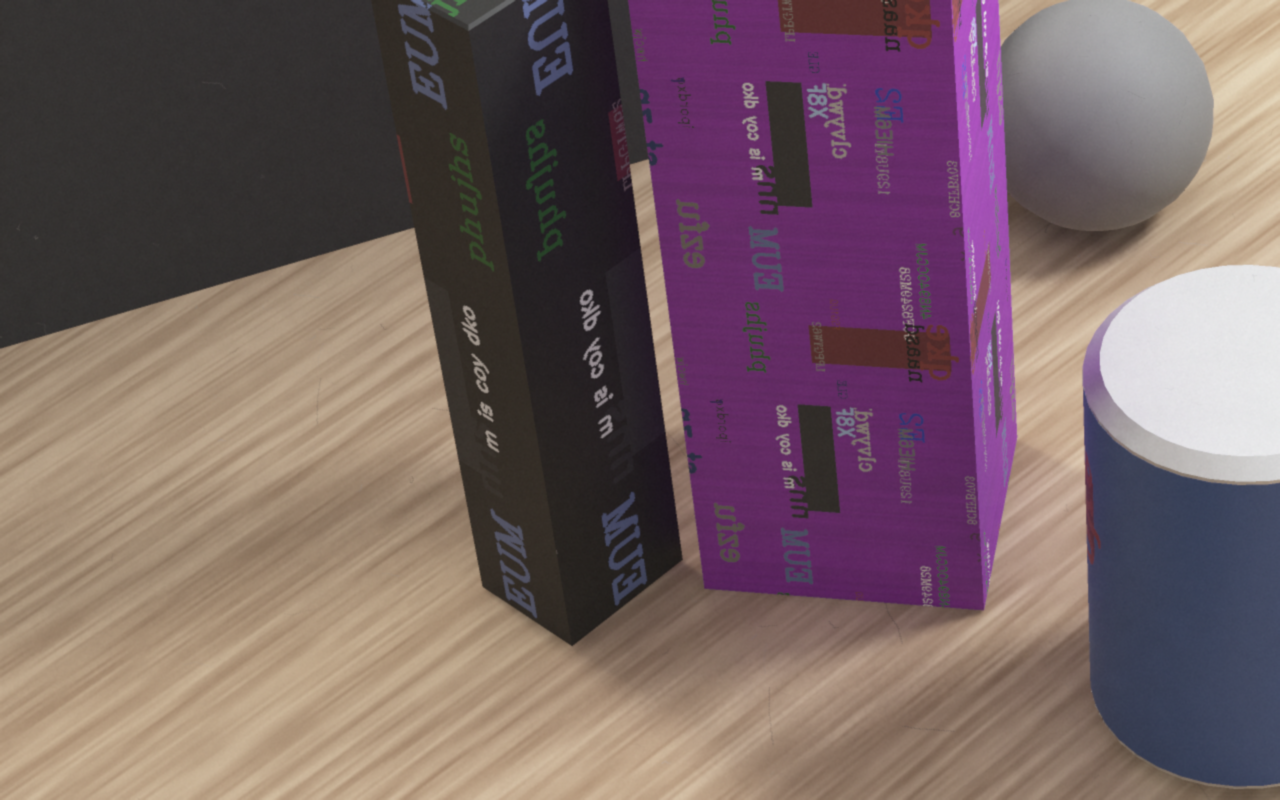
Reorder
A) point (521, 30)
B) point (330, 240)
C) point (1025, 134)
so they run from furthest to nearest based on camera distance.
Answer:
point (330, 240) → point (1025, 134) → point (521, 30)

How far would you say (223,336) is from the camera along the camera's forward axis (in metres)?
1.01

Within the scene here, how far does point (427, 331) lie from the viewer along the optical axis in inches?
39.34

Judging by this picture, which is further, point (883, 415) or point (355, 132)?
point (355, 132)

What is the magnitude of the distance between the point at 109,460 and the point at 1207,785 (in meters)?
0.33

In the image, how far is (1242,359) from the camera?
79.0 centimetres

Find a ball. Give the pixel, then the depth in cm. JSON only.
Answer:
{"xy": [1102, 113], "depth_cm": 95.5}

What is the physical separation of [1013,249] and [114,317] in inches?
10.40

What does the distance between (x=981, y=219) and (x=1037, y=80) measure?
13.5 centimetres

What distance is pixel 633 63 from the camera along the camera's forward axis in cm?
102.4

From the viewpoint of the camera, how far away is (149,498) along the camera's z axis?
95.8cm

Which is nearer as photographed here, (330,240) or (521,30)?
(521,30)

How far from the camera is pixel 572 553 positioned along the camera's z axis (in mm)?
880

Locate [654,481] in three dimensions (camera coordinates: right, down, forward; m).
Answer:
(0.004, 0.021, 0.892)

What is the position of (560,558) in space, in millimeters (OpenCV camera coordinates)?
(-20, 40, 877)

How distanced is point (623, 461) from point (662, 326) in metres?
0.12

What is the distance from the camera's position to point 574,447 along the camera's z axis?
0.86 metres

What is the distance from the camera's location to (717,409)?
0.86 metres
